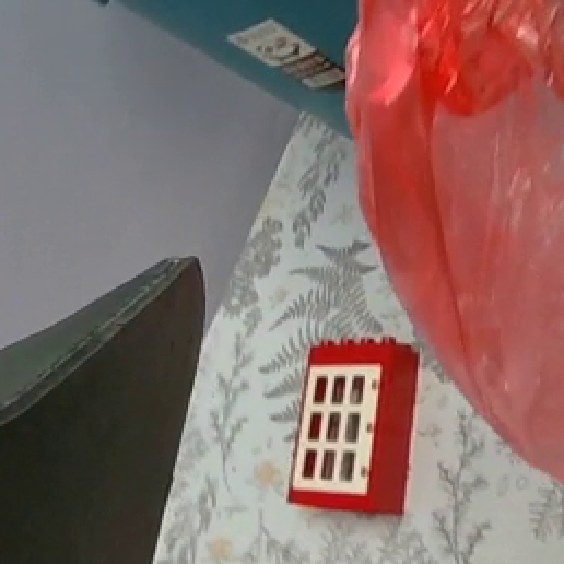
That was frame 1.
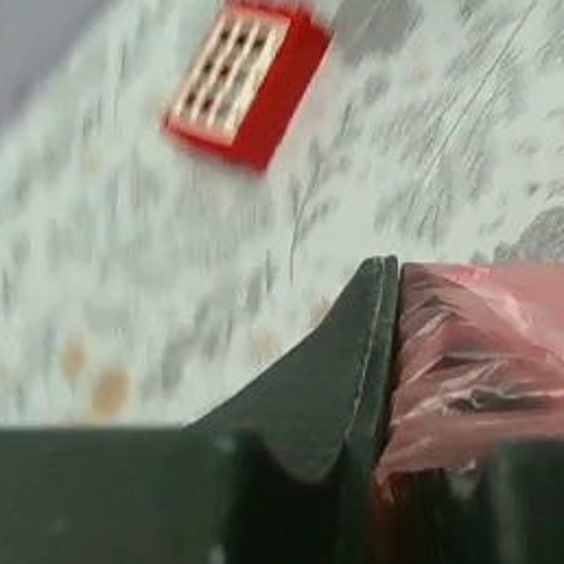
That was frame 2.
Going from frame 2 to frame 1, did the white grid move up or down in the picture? Down
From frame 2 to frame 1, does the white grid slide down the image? Yes
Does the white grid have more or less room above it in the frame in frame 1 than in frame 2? More
